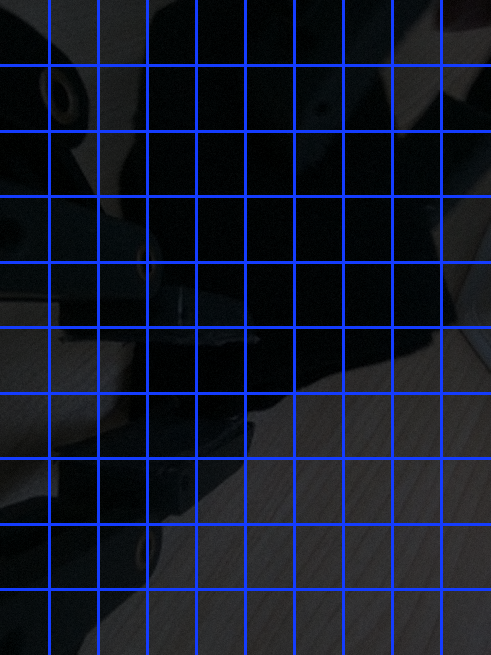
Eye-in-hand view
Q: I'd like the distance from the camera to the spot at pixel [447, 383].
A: 18.9 cm
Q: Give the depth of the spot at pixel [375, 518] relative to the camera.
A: 15.2 cm
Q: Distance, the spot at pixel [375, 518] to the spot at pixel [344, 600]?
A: 2.8 cm
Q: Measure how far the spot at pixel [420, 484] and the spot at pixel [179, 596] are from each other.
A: 10.3 cm
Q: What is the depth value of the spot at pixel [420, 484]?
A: 16.9 cm
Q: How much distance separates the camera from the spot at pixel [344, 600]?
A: 13.9 cm
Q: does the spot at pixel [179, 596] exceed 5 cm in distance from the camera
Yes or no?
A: yes
